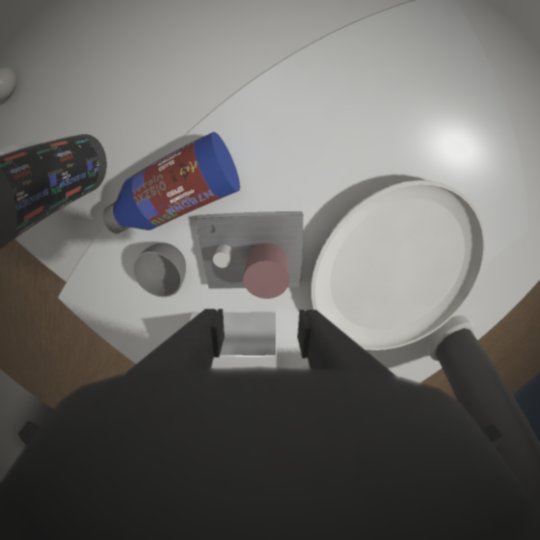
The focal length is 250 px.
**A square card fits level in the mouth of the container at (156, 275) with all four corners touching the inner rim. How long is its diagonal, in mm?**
54

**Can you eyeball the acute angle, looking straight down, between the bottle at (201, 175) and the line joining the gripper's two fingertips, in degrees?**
23

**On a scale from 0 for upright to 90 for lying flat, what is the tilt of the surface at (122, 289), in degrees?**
90

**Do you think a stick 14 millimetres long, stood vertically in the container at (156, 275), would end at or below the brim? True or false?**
True.

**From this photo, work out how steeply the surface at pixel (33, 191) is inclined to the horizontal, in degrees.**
90

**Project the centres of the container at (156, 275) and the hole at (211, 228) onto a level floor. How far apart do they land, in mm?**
75

